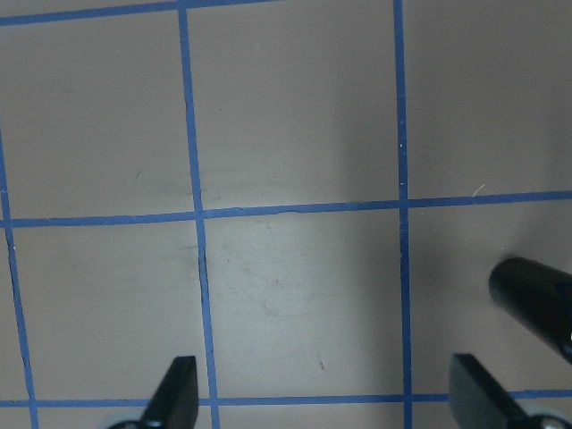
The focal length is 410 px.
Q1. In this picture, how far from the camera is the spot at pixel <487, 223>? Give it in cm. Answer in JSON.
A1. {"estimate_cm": 47.5}

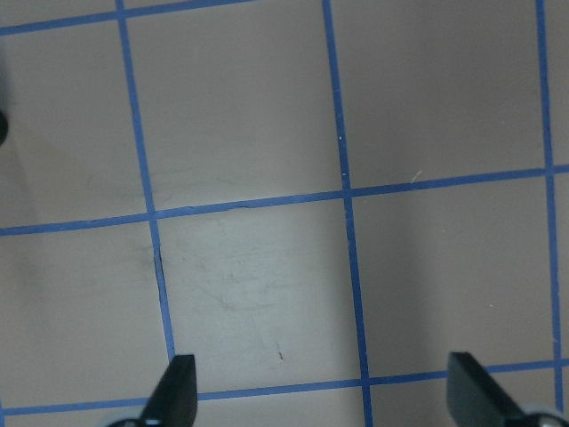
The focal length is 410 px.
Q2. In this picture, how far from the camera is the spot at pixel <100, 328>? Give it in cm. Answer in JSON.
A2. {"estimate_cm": 52.1}

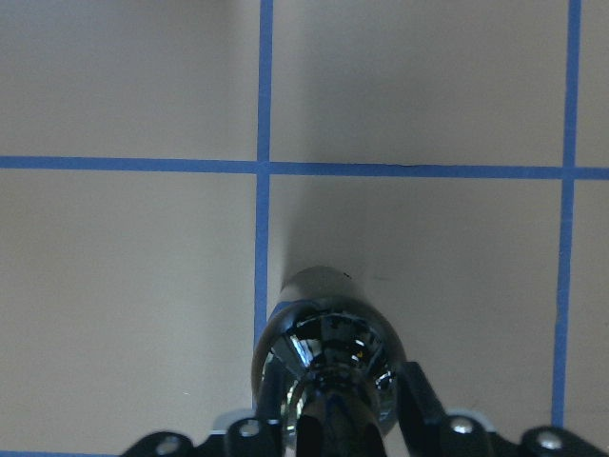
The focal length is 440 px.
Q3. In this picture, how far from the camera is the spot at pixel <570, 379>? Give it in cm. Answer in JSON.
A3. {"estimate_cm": 35.4}

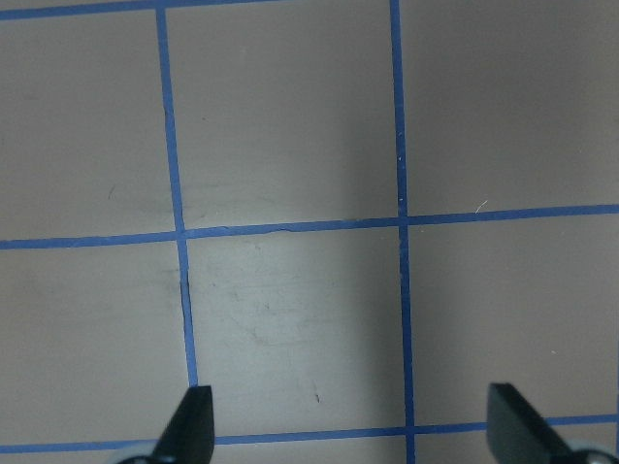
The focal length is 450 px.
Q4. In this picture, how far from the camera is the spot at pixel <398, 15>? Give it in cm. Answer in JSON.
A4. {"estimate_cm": 45.9}

